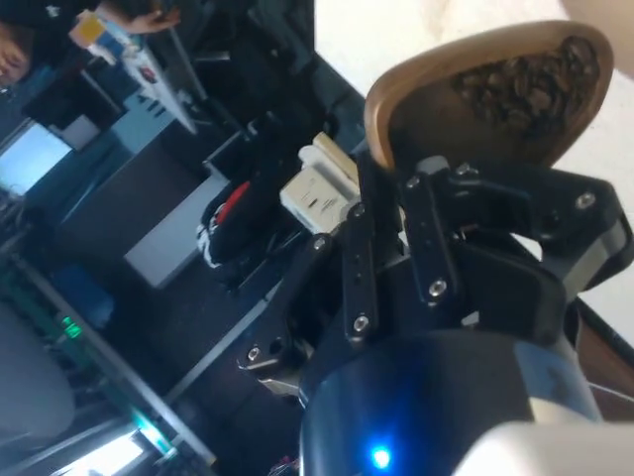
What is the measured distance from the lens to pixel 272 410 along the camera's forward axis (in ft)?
14.52

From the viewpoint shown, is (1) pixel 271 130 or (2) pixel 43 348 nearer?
(1) pixel 271 130

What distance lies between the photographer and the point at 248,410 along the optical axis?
174.25 inches

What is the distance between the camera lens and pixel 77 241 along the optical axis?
4310 millimetres

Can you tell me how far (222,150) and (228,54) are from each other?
3.586 ft

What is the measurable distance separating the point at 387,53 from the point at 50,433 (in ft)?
11.35

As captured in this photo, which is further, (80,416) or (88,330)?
(88,330)

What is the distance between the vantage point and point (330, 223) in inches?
52.68

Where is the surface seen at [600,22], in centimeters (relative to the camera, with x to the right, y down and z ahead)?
(16.4, -13.2, 35.4)

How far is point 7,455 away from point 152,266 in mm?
1599

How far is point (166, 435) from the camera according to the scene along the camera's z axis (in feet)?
14.44

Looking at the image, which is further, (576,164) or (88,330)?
(88,330)

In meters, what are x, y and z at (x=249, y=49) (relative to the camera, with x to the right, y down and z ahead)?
(-0.333, -0.947, 2.870)

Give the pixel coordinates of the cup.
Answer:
(490, 91)

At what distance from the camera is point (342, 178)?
1.35m

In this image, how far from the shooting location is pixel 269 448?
444.7 centimetres

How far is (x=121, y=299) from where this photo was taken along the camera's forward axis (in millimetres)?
4370

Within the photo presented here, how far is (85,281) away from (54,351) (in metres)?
0.52
